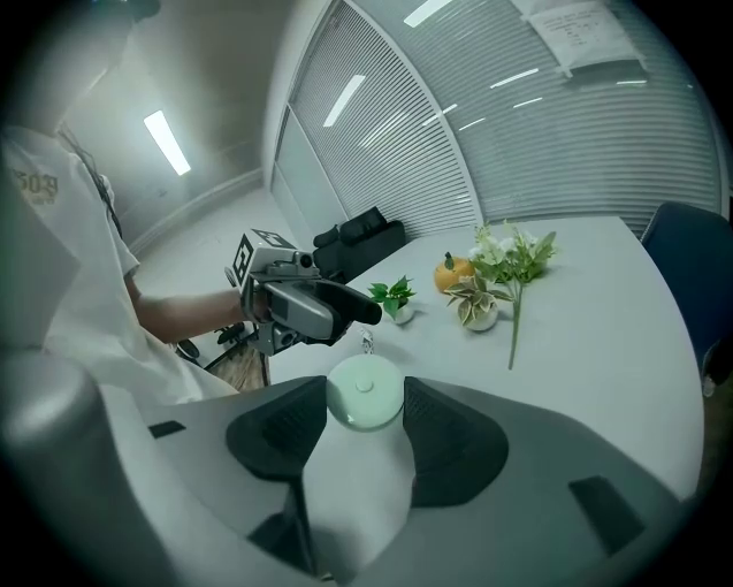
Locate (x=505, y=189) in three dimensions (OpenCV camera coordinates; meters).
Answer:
(0.581, -0.432, 0.545)

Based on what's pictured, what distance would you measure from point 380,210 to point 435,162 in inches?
21.05

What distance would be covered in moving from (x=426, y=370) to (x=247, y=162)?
12.832ft

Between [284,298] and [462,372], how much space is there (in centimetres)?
24.5

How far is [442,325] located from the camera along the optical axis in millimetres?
317

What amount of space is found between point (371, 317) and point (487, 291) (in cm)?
19.4

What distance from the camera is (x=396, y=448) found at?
0.543 ft

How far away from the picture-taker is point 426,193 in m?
0.840

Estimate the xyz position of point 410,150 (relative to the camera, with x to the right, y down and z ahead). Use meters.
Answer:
(0.230, -0.745, 0.739)

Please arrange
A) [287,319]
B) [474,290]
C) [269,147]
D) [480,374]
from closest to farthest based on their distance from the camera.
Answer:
[287,319]
[480,374]
[474,290]
[269,147]

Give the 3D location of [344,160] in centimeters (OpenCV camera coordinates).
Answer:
(-16.2, -100.4, 111.6)

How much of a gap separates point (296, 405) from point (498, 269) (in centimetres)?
41.3

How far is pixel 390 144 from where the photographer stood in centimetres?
78.9

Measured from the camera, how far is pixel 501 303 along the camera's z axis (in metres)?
0.283

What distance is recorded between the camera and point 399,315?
0.357 meters

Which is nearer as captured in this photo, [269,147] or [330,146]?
[330,146]

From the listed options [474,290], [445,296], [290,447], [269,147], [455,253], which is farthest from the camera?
[269,147]

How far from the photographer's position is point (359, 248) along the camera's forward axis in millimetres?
1197

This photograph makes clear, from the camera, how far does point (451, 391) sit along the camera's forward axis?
0.068m

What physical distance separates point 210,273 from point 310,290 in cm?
382.9

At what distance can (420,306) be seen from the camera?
40.5 cm

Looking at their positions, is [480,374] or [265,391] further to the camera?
[480,374]
